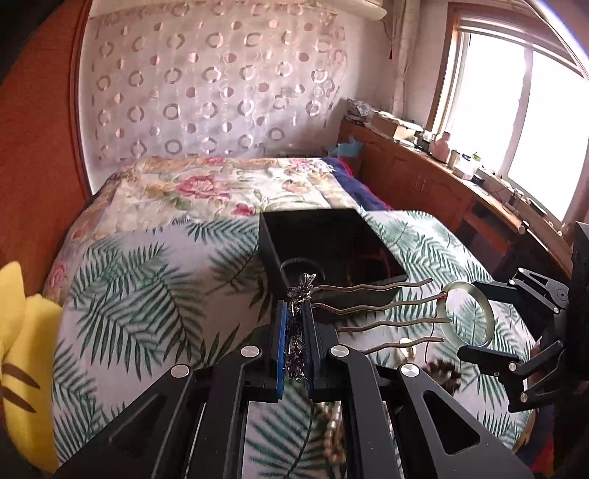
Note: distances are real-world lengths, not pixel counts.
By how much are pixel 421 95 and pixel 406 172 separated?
0.892 m

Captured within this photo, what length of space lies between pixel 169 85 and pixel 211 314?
195.1 cm

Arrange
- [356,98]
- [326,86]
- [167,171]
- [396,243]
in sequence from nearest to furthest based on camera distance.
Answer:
[396,243] < [167,171] < [326,86] < [356,98]

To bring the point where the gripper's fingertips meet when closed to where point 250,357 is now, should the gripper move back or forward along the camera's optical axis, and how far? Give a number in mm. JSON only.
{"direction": "back", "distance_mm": 54}

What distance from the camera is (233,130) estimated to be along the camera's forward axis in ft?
5.691

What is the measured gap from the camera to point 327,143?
2090mm

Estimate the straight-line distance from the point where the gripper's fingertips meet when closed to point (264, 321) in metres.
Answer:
0.096

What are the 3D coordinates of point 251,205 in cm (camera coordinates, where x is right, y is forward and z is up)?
(-17.1, 89.2, 18.2)

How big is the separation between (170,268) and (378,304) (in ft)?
0.798

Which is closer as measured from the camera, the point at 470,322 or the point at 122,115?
the point at 470,322

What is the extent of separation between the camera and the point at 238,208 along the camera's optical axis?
86.5 cm

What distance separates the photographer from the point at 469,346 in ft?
0.389

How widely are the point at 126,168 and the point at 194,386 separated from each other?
4.409 feet

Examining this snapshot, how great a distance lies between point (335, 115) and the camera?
75.64 inches

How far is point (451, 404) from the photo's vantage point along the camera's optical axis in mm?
44

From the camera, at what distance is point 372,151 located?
5.599ft

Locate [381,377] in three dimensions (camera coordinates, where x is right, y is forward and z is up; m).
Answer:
(0.032, 0.071, -0.047)

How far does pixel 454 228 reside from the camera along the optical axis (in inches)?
45.10

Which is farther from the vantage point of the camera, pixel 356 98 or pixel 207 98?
pixel 356 98

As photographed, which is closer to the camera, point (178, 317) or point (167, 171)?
point (178, 317)

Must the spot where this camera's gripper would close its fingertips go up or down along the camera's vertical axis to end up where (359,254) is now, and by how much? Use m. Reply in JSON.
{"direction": "up", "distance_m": 0.030}

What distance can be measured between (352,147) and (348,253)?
1754 mm

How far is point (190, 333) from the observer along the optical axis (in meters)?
0.189

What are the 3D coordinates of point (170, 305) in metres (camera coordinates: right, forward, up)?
(-0.129, 0.206, -0.057)

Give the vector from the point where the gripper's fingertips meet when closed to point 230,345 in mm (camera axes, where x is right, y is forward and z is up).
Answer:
(-58, 59, -52)

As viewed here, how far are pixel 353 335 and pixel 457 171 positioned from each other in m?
1.479

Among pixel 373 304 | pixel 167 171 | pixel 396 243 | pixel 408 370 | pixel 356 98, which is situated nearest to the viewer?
pixel 408 370
